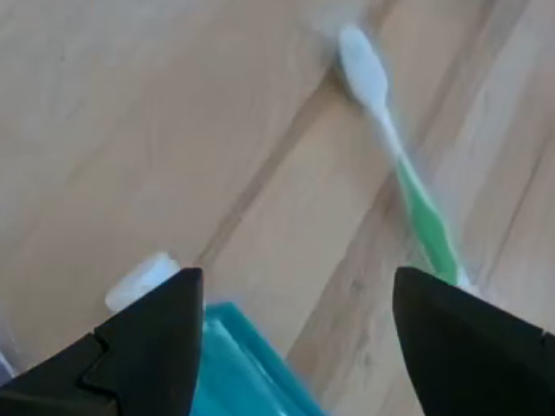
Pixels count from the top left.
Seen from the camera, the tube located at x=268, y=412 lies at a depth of 16cm.
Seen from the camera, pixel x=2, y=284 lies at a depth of 14cm.
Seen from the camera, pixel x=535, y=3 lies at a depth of 28cm.
